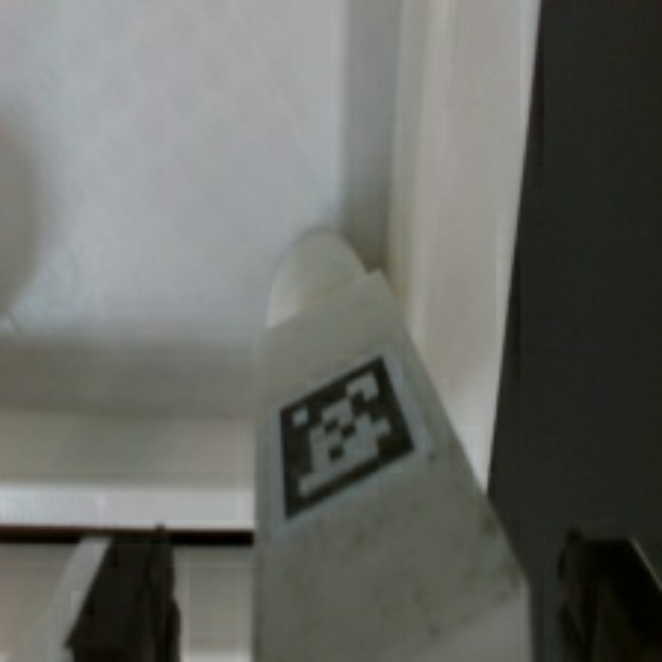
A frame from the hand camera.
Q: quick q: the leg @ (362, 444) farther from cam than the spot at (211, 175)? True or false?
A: False
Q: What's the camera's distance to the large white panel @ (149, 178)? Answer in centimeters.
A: Approximately 12.7 centimeters.
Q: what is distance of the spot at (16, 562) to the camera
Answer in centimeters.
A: 12.8 centimeters, roughly.
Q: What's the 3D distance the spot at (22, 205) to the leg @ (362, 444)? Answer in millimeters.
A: Straight line: 105 millimeters.
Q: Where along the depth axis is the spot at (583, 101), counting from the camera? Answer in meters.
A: About 0.142 meters from the camera.
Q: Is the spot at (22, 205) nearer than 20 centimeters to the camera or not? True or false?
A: True
